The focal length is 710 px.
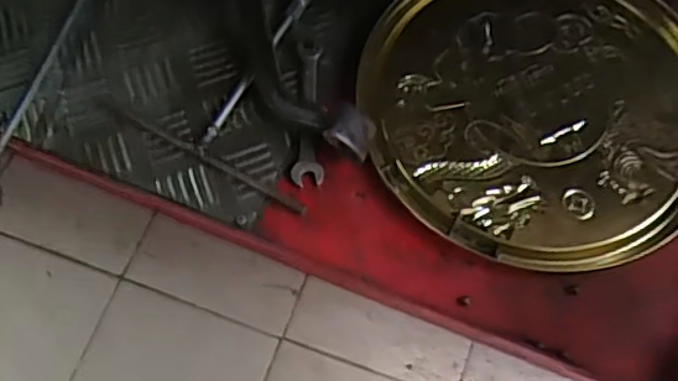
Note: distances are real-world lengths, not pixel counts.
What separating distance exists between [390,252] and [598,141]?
17.4 centimetres

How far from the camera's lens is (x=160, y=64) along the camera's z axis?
1.804 ft

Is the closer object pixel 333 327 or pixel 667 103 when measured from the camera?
pixel 667 103

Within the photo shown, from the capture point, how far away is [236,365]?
2.551 feet

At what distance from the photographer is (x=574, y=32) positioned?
1.803ft

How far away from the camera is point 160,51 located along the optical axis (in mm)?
555

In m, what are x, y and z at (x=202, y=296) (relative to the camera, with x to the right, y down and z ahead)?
(-0.156, 0.120, 0.805)

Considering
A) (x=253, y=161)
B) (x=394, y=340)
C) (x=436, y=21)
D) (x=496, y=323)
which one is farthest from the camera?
(x=394, y=340)

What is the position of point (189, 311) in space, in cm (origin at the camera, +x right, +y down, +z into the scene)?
(-16.8, 13.6, 79.9)

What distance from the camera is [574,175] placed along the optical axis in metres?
0.502

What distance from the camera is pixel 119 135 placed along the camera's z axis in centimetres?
52.3

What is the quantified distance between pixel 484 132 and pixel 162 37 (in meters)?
0.262

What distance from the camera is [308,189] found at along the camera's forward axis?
0.503m

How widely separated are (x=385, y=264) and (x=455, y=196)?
7.1cm

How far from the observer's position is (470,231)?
1.599 feet

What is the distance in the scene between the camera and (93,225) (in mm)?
834

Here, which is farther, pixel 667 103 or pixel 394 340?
pixel 394 340

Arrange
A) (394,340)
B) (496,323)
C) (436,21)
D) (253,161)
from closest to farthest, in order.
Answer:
(496,323), (253,161), (436,21), (394,340)

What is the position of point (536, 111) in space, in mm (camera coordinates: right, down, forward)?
(146, -58, 522)

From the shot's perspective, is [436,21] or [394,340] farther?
[394,340]

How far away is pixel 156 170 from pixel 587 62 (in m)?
0.333

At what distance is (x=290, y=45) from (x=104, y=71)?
14.6cm
